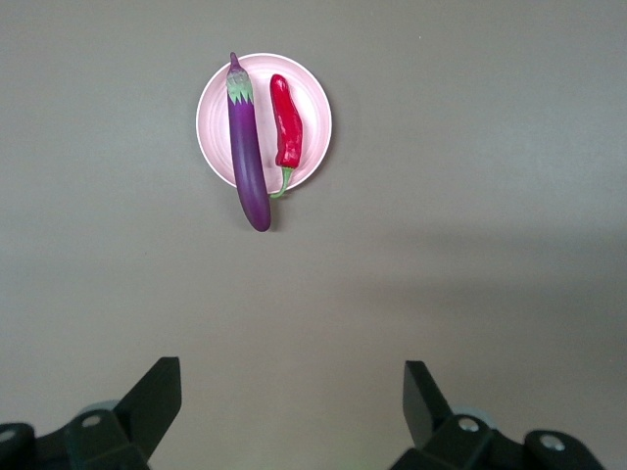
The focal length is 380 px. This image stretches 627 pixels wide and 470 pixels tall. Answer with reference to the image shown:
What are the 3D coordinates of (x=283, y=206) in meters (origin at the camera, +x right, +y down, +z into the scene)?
(-0.051, -0.051, 0.589)

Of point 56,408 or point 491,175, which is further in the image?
point 56,408

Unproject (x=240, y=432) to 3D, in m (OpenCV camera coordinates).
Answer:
(-0.130, 0.330, 0.644)

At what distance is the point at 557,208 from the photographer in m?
0.57

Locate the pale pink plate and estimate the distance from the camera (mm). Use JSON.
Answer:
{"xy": [312, 108], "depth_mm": 555}

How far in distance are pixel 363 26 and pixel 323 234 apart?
31.0 centimetres

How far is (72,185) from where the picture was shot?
60.2 cm

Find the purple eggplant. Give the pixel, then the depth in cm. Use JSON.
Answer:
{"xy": [249, 147], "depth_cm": 52.4}

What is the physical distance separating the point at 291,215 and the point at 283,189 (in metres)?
0.05

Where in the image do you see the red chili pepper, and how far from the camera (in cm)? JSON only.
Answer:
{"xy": [287, 122], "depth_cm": 54.0}

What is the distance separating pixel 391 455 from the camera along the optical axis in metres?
0.63

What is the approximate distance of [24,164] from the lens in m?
0.60

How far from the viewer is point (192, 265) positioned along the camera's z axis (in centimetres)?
61.0

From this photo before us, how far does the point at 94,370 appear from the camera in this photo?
0.64m

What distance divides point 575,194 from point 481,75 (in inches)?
8.90

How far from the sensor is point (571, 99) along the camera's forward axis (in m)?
0.55

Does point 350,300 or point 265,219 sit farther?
point 350,300

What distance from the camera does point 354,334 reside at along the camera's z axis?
610mm

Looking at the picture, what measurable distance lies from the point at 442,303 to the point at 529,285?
0.14 meters
